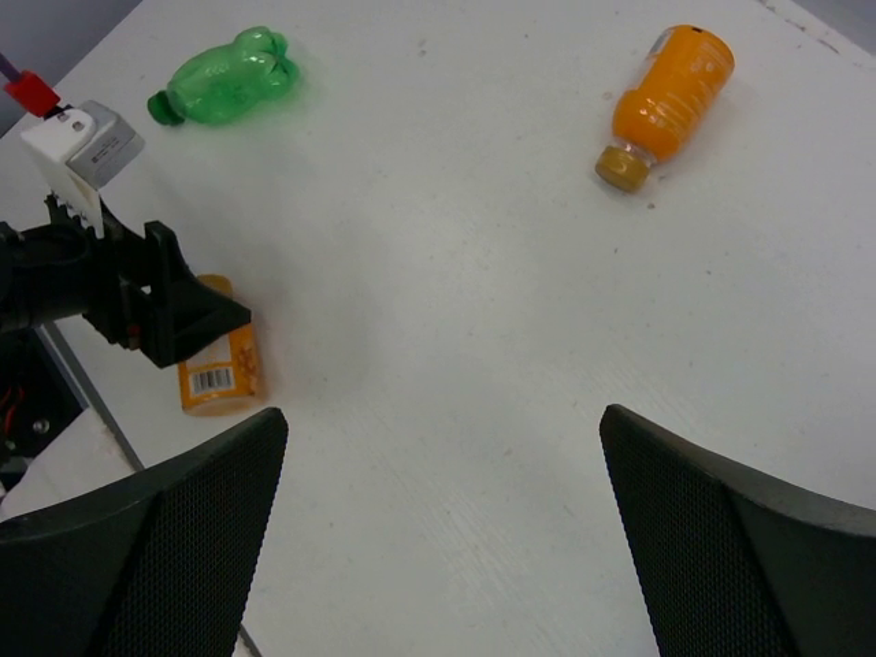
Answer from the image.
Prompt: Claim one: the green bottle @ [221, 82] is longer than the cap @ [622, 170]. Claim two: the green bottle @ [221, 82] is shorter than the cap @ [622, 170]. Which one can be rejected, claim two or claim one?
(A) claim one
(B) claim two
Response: B

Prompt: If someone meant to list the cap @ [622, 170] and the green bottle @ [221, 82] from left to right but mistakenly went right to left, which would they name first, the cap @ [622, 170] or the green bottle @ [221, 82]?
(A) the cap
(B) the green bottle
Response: A

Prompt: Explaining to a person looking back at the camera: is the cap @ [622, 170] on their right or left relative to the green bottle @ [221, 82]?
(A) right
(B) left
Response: B

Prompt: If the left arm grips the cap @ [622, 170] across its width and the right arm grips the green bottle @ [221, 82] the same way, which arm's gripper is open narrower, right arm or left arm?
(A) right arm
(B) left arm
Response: B

